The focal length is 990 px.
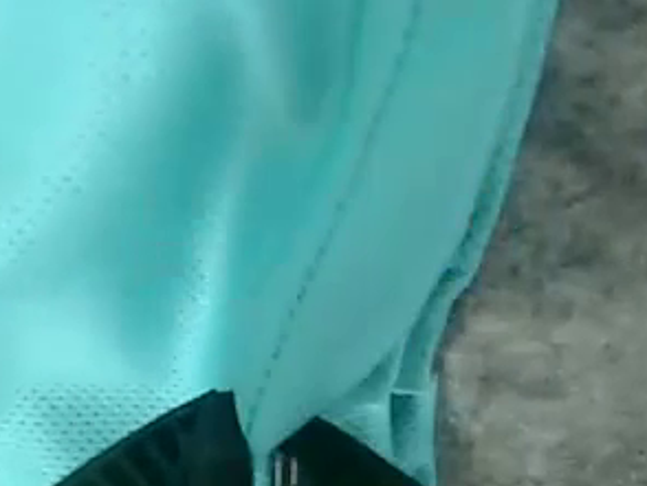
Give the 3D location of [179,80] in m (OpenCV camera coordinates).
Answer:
(-0.015, -0.017, 0.107)

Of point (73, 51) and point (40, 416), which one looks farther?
point (40, 416)

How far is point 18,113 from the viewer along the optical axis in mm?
111

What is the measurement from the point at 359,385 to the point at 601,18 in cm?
5.2

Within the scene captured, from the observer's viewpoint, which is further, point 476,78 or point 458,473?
point 458,473

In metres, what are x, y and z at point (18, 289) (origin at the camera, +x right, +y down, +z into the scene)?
(-0.038, 0.006, 0.123)

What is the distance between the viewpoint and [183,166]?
0.113 metres

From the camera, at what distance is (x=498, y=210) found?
0.386 feet

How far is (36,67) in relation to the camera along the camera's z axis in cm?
10.8

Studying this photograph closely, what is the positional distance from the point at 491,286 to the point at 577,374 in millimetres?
19

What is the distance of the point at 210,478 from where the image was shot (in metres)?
0.118

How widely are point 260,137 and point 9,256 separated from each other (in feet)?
0.115

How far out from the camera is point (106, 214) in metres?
0.116

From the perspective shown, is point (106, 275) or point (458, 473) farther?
point (458, 473)

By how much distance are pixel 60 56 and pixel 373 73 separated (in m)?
0.034

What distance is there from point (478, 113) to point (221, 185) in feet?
0.100

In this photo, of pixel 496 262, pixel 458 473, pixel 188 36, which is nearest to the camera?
pixel 188 36

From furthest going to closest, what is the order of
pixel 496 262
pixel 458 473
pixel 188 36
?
1. pixel 458 473
2. pixel 496 262
3. pixel 188 36

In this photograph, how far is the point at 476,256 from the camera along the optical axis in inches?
4.73

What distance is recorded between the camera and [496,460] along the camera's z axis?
0.143 metres

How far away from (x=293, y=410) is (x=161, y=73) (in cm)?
4.6

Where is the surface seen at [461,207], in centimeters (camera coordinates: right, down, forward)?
(1.5, -0.4, 11.2)

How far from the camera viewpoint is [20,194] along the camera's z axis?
0.116 metres
